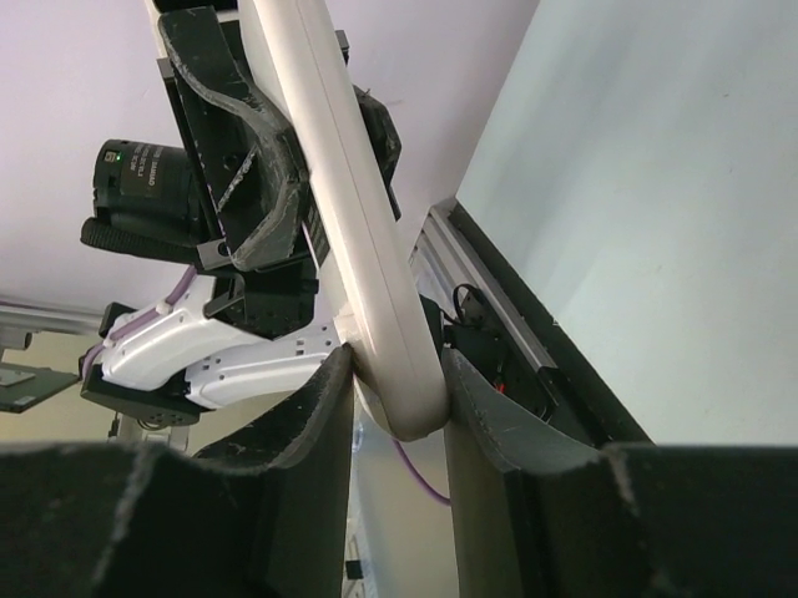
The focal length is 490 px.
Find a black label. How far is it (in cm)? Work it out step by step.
Pixel: (142, 168)
Opposite edges: (123, 168), (159, 171)
Apparent size = √((159 − 123)² + (171 − 168)²) = 36 px
True size ≈ 1.8 cm
Depth = focal length × true size / apparent size = 490 × 1.8 / 36 = 24.5 cm
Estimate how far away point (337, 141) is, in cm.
11.4
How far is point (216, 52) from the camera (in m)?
0.175
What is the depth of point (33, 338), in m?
0.730
